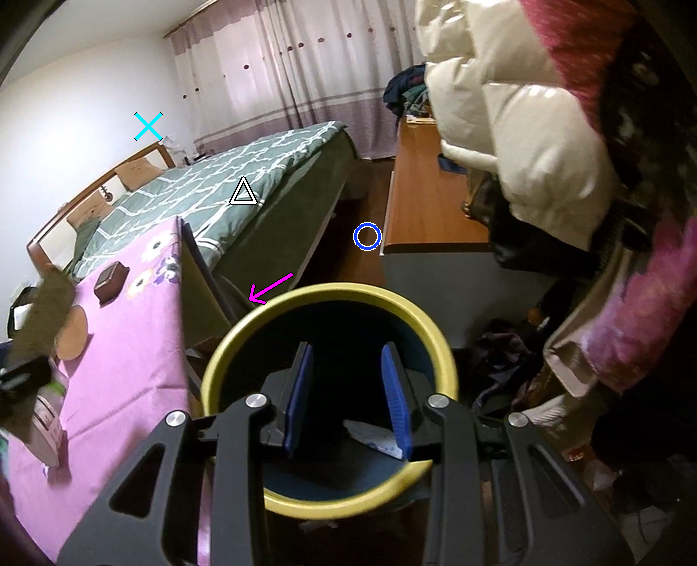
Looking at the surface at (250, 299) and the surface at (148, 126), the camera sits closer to the surface at (250, 299).
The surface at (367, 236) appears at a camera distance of 1.702 meters.
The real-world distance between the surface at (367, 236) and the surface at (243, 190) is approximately 0.925 meters.
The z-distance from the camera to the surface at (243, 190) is 0.952 meters.
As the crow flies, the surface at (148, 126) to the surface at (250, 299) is 2.928 meters.
